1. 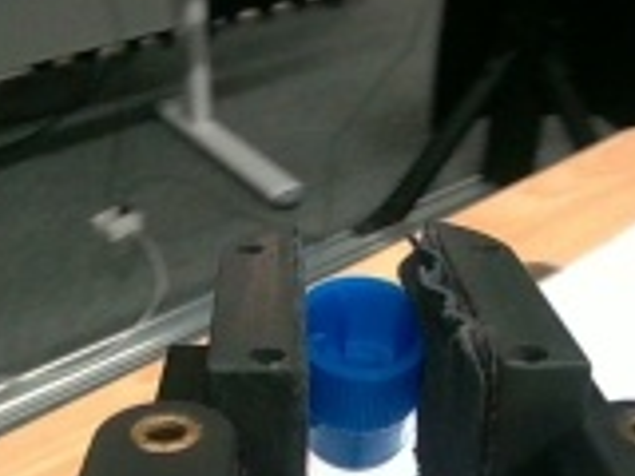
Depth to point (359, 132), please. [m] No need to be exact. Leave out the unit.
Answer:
2.0
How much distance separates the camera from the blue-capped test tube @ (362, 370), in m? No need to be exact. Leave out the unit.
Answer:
0.1
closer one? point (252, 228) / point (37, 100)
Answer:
point (252, 228)
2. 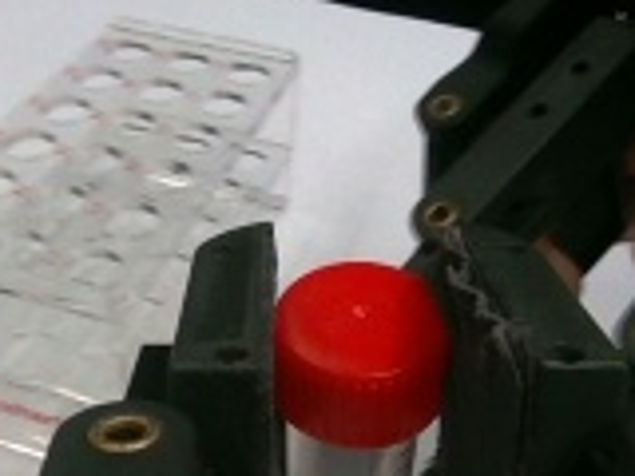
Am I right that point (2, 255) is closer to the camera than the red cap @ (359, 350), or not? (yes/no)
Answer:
no
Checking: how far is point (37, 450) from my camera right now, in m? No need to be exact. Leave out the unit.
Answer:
0.3
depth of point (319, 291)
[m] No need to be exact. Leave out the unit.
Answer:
0.1
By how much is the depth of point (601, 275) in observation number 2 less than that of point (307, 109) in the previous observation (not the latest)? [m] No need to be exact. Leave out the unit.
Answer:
1.7
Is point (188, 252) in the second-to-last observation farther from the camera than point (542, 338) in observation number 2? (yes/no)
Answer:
yes
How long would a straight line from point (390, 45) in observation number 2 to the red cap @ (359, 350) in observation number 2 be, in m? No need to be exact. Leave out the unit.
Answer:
0.4
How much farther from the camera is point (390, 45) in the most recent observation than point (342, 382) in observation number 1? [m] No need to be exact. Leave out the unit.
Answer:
0.4
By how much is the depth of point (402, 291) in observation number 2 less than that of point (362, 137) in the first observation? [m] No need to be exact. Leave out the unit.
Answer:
1.8
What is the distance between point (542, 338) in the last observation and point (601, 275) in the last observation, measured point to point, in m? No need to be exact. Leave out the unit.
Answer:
0.3
